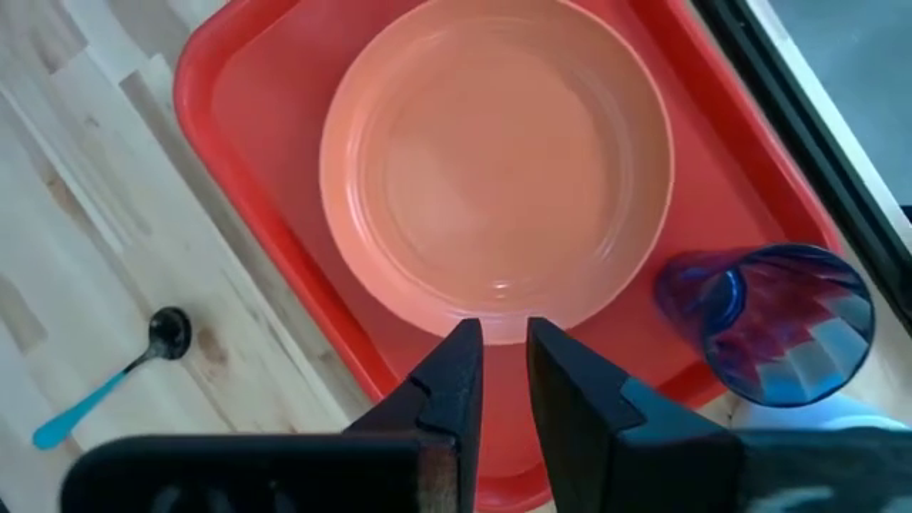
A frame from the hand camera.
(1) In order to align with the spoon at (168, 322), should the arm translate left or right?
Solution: left
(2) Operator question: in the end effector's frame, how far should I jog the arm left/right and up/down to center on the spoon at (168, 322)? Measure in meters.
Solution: 0.249 m to the left and 0.123 m down
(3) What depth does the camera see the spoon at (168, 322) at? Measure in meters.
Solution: roughly 0.369 m
